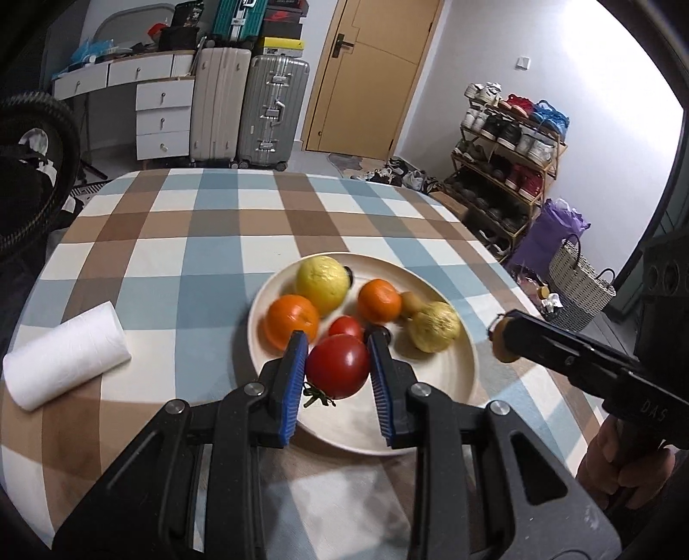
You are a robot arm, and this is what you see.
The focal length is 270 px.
Question: I need to know which of the cream plate at pixel column 457, row 379 and the worktop at pixel column 181, row 241 is farther from the camera.
Answer: the worktop

Question: What is the depth value of the point at column 130, row 312?
Answer: 21.6 cm

Question: From the viewpoint of this shot, is the point at column 527, row 270 under 170 cm away? (yes/no)
Answer: yes

